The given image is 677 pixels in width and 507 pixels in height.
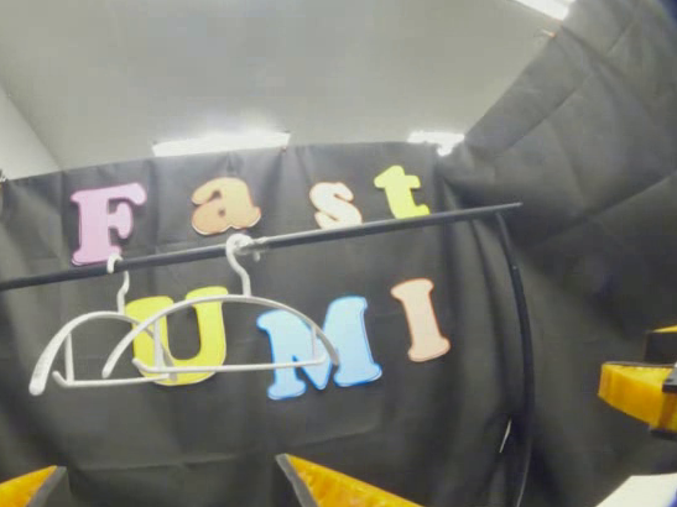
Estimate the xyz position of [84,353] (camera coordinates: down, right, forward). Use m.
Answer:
(0.311, -0.654, 0.862)

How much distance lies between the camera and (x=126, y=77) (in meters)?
1.92

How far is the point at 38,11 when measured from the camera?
4.126ft

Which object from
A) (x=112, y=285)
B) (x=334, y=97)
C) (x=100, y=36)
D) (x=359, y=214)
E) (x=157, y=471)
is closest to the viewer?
(x=157, y=471)

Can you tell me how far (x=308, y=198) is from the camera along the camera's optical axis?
125.9 centimetres

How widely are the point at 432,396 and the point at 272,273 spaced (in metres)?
0.61

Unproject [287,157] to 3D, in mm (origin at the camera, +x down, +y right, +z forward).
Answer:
(-370, -157, 1327)

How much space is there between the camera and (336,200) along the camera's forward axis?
1269mm

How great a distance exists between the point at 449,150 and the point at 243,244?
1141 millimetres

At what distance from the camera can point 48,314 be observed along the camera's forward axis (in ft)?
2.96

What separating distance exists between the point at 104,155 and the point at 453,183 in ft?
8.00

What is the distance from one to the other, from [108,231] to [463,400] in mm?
1232

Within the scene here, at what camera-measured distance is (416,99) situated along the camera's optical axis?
2714 millimetres

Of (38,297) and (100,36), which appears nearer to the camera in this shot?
(38,297)

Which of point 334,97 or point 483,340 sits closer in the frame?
point 483,340

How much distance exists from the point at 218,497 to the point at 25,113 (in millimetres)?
2662

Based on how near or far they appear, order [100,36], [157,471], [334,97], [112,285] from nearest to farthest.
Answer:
1. [157,471]
2. [112,285]
3. [100,36]
4. [334,97]

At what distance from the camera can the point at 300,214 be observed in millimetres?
1228

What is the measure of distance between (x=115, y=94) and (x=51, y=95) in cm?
42.0

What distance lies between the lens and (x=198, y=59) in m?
2.01

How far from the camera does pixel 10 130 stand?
1496 mm

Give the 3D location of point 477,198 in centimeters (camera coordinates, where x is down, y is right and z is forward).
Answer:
(-21.5, 51.8, 136.5)

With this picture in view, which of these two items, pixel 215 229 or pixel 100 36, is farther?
pixel 100 36
